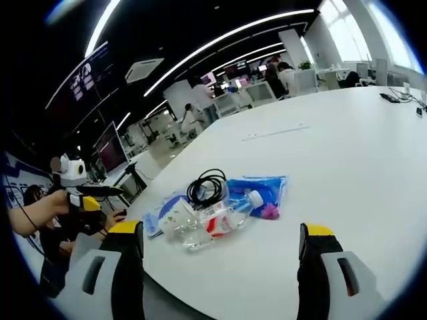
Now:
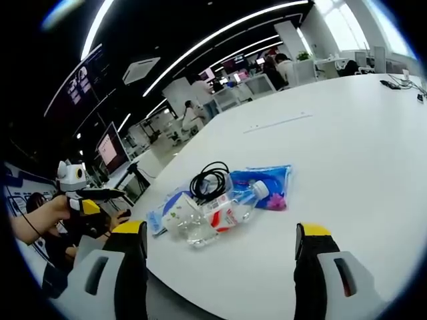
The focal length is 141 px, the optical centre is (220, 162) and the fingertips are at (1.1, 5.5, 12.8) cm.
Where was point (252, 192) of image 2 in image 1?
[247, 201]
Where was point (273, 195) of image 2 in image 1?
[267, 204]
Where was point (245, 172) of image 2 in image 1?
[242, 181]
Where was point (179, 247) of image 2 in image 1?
[174, 250]
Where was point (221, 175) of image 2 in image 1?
[217, 182]
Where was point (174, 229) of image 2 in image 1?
[170, 232]
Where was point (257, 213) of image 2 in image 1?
[252, 221]
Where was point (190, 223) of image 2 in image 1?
[186, 227]
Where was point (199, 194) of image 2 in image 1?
[196, 199]
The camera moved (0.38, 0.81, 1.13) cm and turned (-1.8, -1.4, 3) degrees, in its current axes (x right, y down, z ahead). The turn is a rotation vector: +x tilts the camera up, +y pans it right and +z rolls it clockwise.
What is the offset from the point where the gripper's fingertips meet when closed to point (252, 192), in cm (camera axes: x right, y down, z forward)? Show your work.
In image 1: (247, 201)
Lens distortion: small
With the camera's turn undone = (247, 201) rotated by (1.8, 1.4, -3) degrees = (252, 195)
Disparity in y = 195 - 192 = 3 px, too small to triangulate
Estimated depth: about 24.5 cm
Right of the camera: about 5.9 cm
Down from the camera: about 5.5 cm
Offset = (right, down, depth) - fingertips = (5.9, 5.5, 24.5) - (1.1, 5.5, 12.8) = (4.8, 0.0, 11.7) cm
Would the fingertips close on that exact spot? no
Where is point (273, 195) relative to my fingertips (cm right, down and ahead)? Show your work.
In image 1: (267, 204)
Lens distortion: small
With the camera's turn undone = (267, 204) rotated by (1.8, 1.4, -3) degrees = (272, 197)
Disparity in y = 197 - 195 = 2 px, too small to triangulate
Estimated depth: about 23.0 cm
Right of the camera: about 9.4 cm
Down from the camera: about 5.7 cm
Offset = (right, down, depth) - fingertips = (9.4, 5.7, 23.0) - (1.1, 5.5, 12.8) = (8.3, 0.2, 10.2) cm
Would the fingertips close on that exact spot? no
